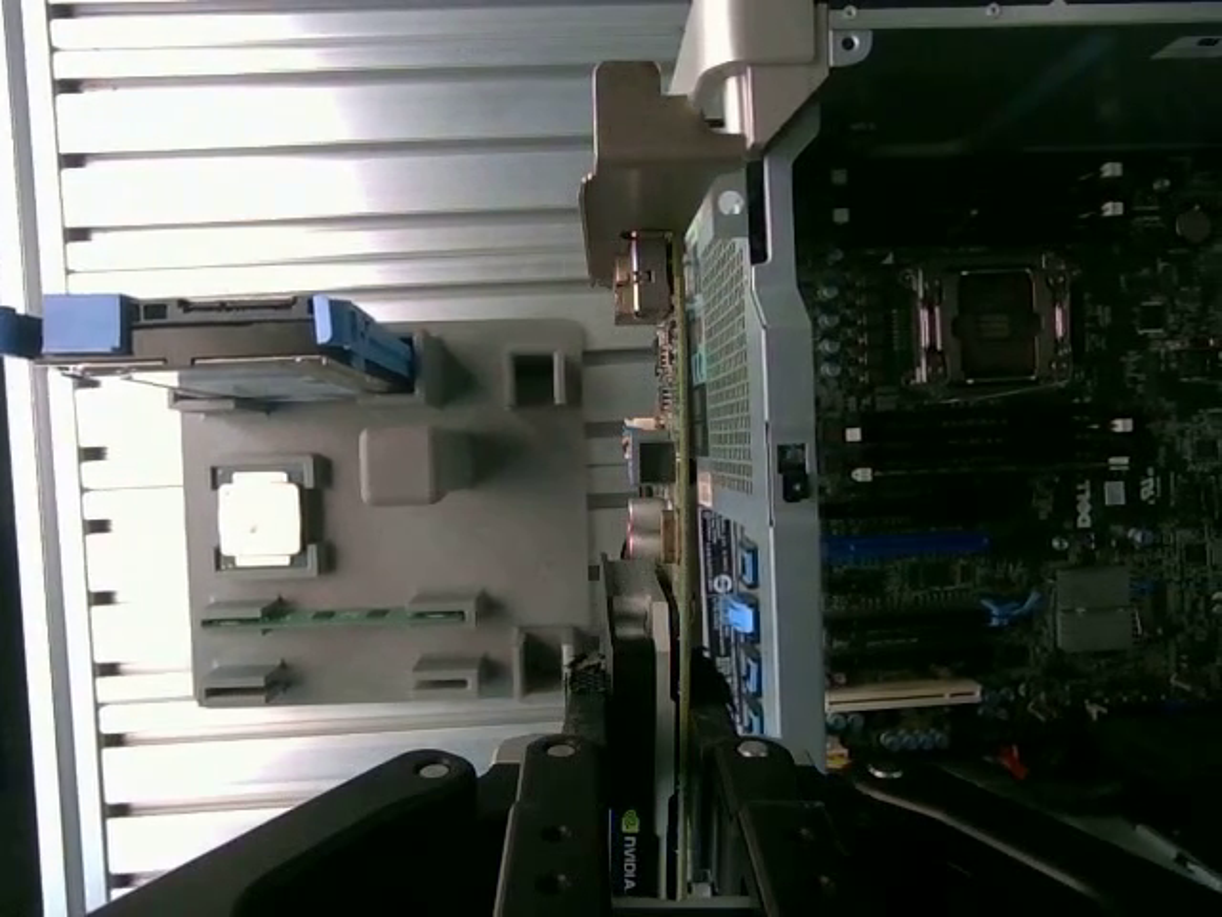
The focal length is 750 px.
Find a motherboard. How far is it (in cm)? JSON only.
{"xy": [1016, 310], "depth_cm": 40.5}
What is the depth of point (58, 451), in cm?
41.0
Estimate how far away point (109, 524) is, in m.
0.414
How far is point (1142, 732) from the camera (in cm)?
37.5
